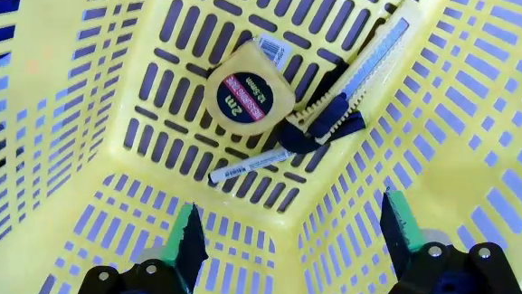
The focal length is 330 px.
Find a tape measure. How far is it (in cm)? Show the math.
Location: (249, 96)
Edges: (221, 64), (272, 126)
Apparent size = √((272 − 221)² + (126 − 64)²) = 80 px
Real size ≈ 5.7 cm
Distance = focal length × real size / apparent size = 330 × 5.7 / 80 = 23.5 cm
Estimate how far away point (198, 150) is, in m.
0.272
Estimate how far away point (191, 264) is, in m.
0.112
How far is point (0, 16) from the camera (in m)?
0.089
